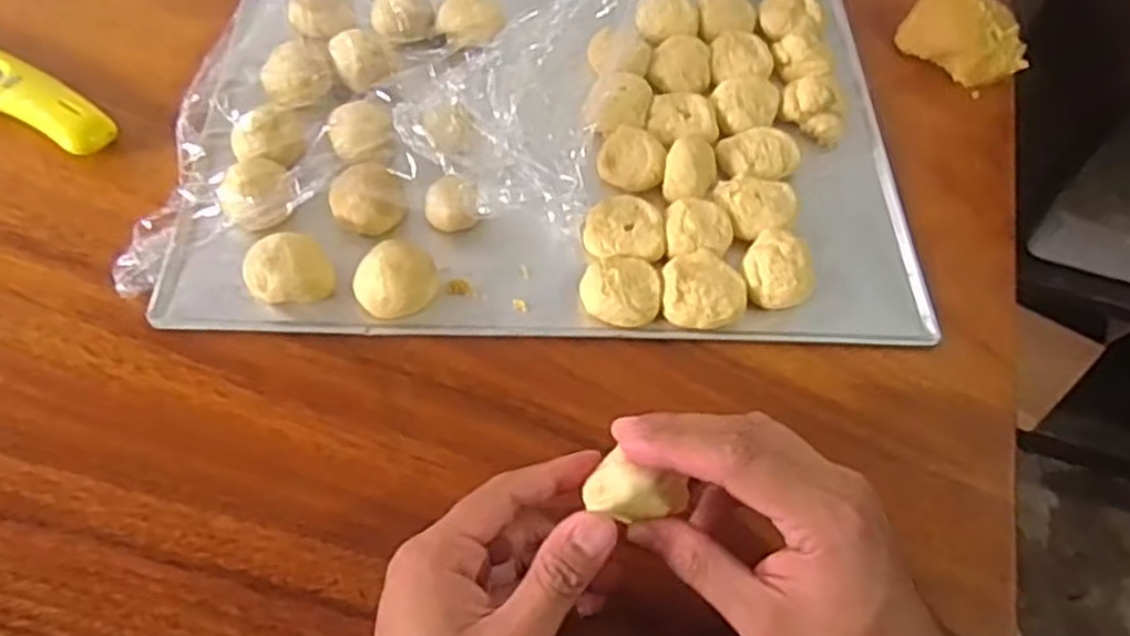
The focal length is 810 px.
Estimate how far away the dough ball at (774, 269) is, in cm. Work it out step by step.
Edges: (778, 228), (778, 310)
True size ≈ 4.9 cm
Size in the image = 310 − 228 = 82 px
Distance from the camera = focal length × true size / size in the image = 810 × 4.9 / 82 = 48.4 cm
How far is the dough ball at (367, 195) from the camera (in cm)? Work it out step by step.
Edges: (328, 199), (406, 199)
True size ≈ 4.7 cm
Size in the image = 406 − 328 = 78 px
Distance from the camera = focal length × true size / size in the image = 810 × 4.7 / 78 = 48.8 cm
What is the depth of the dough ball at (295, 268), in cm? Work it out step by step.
Edges: (241, 270), (334, 270)
True size ≈ 5.3 cm
Size in the image = 334 − 241 = 93 px
Distance from the camera = focal length × true size / size in the image = 810 × 5.3 / 93 = 46.2 cm
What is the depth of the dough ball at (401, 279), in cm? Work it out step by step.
Edges: (352, 281), (440, 281)
True size ≈ 5.0 cm
Size in the image = 440 − 352 = 88 px
Distance from the camera = focal length × true size / size in the image = 810 × 5.0 / 88 = 46.0 cm
